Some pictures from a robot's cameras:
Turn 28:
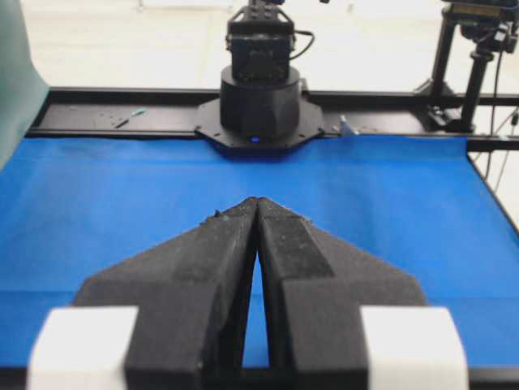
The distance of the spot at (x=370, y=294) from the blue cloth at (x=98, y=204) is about 23.9 inches.
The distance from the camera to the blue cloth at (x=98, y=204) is 25.8 inches.
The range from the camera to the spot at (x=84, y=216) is 25.0 inches.
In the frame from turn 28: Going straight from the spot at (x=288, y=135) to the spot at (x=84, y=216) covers 12.3 inches.
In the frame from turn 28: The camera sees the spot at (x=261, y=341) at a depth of 18.7 inches.
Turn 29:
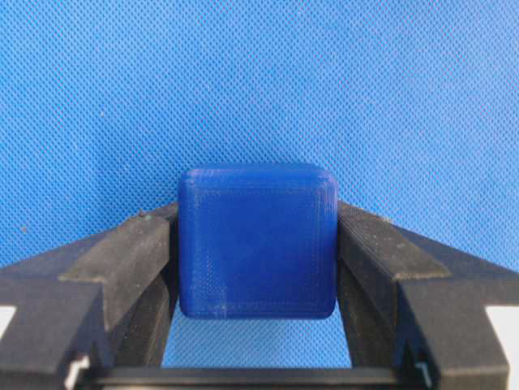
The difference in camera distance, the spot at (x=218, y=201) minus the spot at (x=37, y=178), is -1.6 inches.
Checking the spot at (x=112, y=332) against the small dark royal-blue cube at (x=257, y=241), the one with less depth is the spot at (x=112, y=332).
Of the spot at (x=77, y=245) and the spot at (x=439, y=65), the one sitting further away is the spot at (x=439, y=65).
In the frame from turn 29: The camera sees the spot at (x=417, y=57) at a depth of 6.7 inches.
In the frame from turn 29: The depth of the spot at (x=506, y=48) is 6.7 inches.
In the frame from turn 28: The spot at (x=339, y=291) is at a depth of 3.6 inches.
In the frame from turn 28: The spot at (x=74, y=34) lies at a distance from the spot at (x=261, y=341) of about 126.1 inches.
